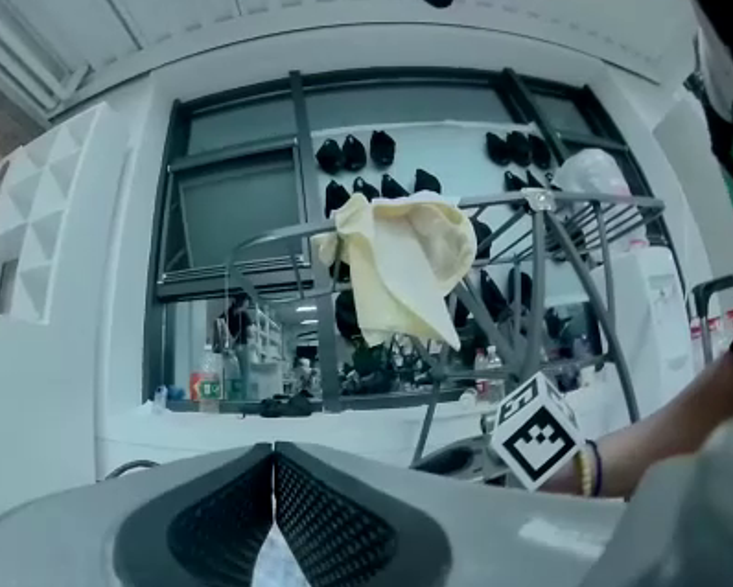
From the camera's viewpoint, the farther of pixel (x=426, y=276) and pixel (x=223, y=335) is pixel (x=223, y=335).
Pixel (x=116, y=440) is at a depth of seven hundred thirty-seven millimetres.
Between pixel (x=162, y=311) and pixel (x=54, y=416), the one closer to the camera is pixel (x=54, y=416).
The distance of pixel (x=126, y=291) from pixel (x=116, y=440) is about six hundred ninety-six millimetres.
